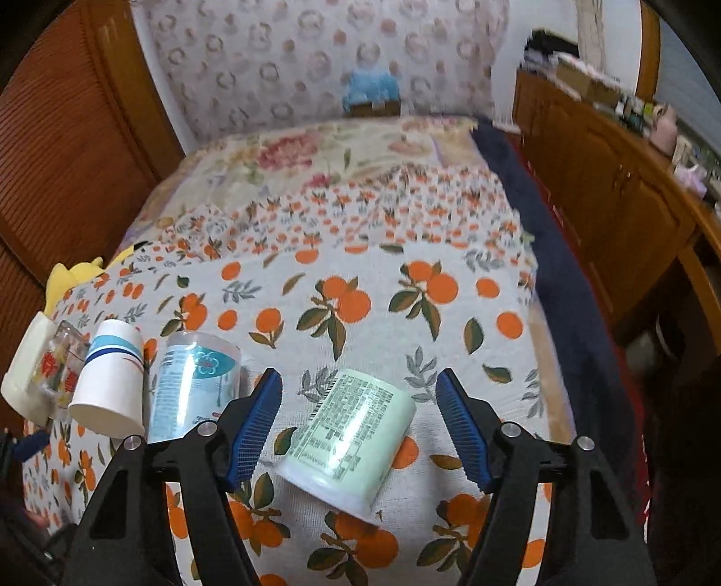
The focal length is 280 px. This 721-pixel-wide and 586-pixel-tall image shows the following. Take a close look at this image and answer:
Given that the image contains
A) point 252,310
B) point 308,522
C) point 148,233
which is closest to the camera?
point 308,522

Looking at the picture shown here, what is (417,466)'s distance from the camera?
13.9cm

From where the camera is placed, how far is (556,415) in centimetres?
35.5

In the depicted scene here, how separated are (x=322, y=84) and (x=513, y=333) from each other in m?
1.926

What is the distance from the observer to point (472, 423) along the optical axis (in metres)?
0.076

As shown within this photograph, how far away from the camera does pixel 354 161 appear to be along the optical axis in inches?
32.42

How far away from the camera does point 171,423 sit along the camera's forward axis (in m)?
0.111

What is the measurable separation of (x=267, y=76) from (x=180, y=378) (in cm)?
201.0

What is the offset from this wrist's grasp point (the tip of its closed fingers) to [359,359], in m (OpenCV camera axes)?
(-0.001, 0.000, 0.050)

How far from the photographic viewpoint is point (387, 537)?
0.382ft

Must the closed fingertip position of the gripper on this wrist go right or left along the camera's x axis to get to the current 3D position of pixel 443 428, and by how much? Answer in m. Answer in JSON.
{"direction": "right", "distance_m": 0.049}

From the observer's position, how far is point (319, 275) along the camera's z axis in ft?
0.722

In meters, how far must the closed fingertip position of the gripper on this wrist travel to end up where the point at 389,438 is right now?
0.031

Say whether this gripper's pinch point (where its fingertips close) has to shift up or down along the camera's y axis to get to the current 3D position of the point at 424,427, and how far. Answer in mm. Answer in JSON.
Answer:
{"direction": "down", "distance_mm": 37}

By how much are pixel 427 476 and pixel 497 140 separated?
44.69 inches

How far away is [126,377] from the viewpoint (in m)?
0.150

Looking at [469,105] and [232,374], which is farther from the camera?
[469,105]

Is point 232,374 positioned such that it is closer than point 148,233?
Yes

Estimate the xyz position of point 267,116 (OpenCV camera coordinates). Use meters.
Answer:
(-0.651, -1.328, 1.562)

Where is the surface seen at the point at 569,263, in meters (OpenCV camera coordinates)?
(0.512, -0.099, 0.530)

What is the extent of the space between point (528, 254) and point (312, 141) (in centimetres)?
87.9

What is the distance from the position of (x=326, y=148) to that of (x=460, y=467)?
1.035 meters

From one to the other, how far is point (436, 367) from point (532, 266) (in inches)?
20.17

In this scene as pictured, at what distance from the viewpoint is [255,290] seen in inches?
8.65

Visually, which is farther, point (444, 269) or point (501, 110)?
point (501, 110)

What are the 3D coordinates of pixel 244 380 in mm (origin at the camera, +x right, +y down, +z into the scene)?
(-81, 54, 179)

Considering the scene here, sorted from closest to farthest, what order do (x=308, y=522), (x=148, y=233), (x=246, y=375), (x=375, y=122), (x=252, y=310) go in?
1. (x=308, y=522)
2. (x=246, y=375)
3. (x=252, y=310)
4. (x=148, y=233)
5. (x=375, y=122)
